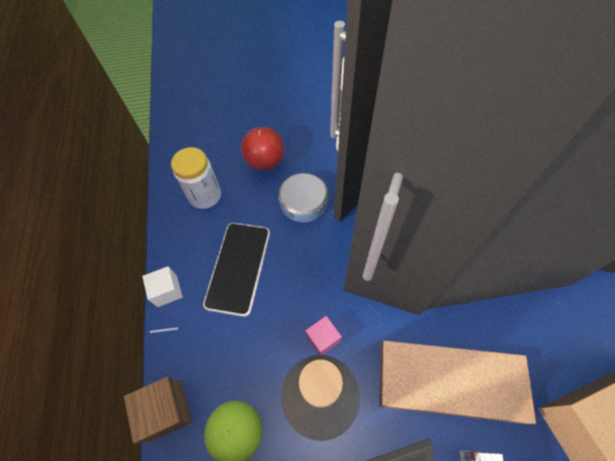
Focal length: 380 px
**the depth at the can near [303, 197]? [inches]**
approx. 25.6 inches

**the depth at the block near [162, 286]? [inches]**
approx. 22.8 inches

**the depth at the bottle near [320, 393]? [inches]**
approx. 10.3 inches

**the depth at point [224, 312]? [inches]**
approx. 23.3 inches

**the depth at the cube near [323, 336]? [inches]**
approx. 21.3 inches

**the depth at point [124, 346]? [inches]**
approx. 41.0 inches

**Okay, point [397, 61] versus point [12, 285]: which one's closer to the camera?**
point [397, 61]

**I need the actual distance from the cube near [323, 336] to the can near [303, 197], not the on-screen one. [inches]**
approx. 9.2 inches

